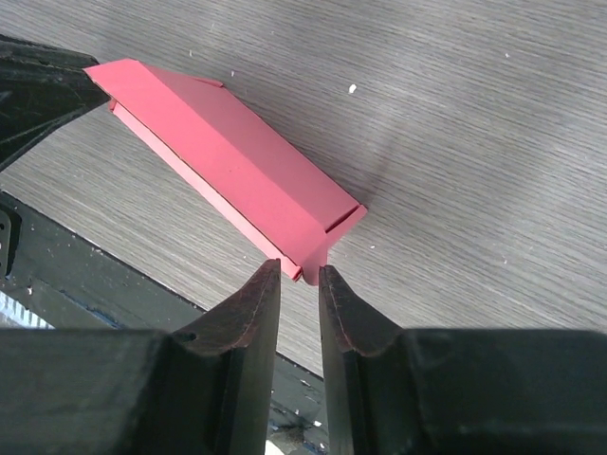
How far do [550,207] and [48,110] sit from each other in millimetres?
247

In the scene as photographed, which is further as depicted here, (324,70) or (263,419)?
(324,70)

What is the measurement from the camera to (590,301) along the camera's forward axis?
20.0 cm

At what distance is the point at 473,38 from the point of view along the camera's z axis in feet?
0.63

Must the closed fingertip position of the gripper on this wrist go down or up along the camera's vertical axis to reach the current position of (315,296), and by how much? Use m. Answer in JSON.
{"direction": "down", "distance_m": 0.029}

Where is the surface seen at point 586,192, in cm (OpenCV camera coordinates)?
(14.6, -1.8, 19.0)

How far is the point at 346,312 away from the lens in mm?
94

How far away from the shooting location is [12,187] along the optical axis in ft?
1.09

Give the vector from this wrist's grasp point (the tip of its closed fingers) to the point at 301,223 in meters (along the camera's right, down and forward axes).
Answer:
(0.001, -0.020, 0.006)

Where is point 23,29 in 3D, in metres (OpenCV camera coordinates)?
(-0.221, -0.155, 0.290)

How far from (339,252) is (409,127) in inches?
3.48

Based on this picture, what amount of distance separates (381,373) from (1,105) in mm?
175

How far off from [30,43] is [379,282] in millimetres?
212

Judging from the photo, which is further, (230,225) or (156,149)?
(230,225)

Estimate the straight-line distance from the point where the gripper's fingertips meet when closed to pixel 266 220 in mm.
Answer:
25

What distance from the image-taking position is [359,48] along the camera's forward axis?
0.694 ft

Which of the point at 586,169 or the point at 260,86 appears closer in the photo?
the point at 586,169

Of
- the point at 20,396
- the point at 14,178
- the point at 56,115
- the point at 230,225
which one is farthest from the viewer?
the point at 14,178

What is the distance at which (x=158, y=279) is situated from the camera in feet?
0.98

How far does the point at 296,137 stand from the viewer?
236 millimetres

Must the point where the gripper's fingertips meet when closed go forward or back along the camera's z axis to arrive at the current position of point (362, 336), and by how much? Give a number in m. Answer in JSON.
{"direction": "back", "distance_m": 0.074}

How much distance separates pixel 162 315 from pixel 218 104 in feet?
0.61

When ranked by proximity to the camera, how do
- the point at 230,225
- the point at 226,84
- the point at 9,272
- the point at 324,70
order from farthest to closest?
the point at 9,272 → the point at 230,225 → the point at 226,84 → the point at 324,70

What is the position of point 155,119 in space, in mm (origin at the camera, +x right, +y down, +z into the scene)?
(-65, -46, 159)

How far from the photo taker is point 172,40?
0.25 meters

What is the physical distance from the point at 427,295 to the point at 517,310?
1.99 inches

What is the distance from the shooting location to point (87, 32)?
271 mm
